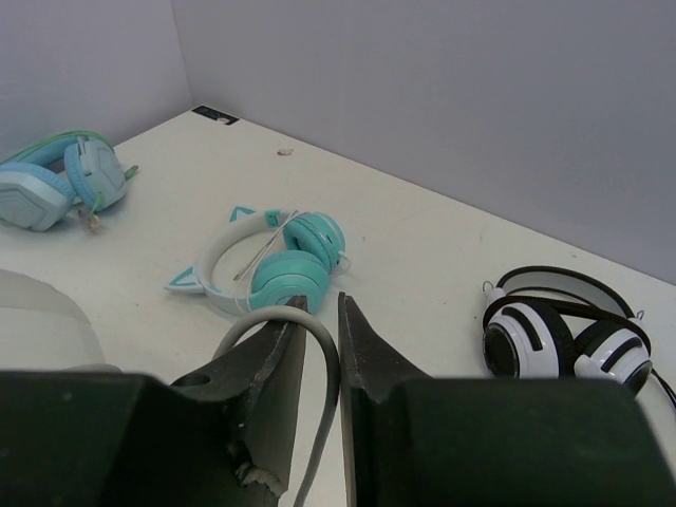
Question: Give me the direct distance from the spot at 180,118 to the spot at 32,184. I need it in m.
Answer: 0.377 m.

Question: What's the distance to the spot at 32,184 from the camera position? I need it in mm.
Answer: 520 mm.

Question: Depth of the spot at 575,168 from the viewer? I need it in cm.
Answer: 54.9 cm.

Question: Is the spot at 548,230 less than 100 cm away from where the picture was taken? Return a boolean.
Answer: True

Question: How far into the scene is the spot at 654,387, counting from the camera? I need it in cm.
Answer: 44.8 cm.

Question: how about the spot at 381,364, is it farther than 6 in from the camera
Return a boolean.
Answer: False

